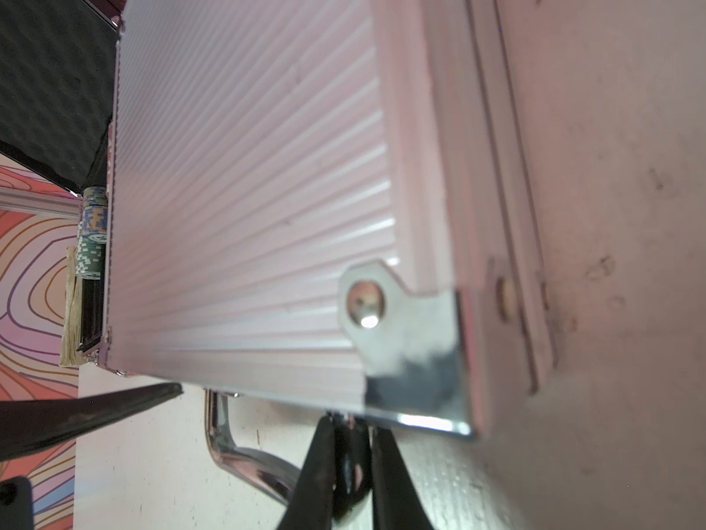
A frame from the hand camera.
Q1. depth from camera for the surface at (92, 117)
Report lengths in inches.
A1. 13.1 in.

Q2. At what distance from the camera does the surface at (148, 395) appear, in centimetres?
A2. 15.9 cm.

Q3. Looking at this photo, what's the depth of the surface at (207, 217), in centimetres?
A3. 9.4 cm.

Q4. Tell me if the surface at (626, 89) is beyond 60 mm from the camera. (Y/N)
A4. Y.

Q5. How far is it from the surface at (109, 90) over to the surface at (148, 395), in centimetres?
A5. 30.8 cm.

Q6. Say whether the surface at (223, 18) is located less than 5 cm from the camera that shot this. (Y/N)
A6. N.

